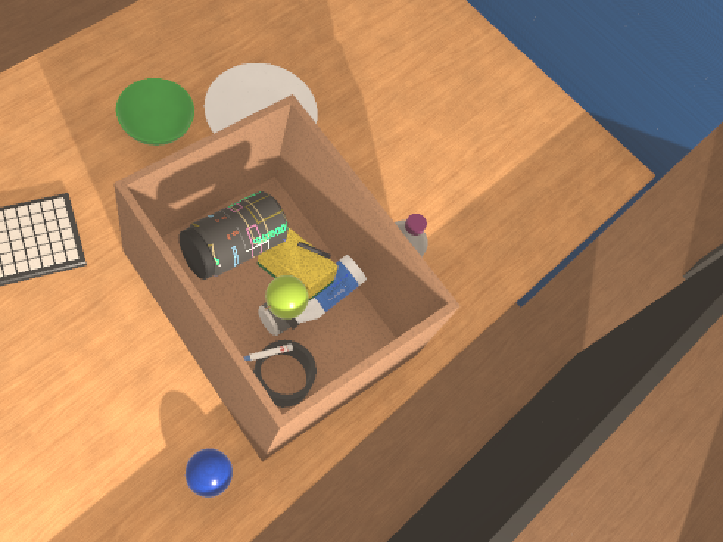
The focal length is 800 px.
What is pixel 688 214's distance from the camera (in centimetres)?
239.5

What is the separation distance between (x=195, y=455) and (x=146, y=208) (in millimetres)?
364

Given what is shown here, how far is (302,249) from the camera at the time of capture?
1.169 meters

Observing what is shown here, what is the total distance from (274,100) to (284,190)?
0.185 m

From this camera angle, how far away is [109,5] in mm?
2270

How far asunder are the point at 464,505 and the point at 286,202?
60.0cm

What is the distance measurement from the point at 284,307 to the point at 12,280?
440mm

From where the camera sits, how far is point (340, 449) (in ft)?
3.964

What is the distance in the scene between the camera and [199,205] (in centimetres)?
127.1

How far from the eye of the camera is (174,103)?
1372mm

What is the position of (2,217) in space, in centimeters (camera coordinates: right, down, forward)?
(-56.5, -8.4, 122.1)

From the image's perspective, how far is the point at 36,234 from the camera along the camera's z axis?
1224 mm

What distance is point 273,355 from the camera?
1239mm

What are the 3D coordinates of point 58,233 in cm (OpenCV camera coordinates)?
(-47.9, -5.9, 123.0)
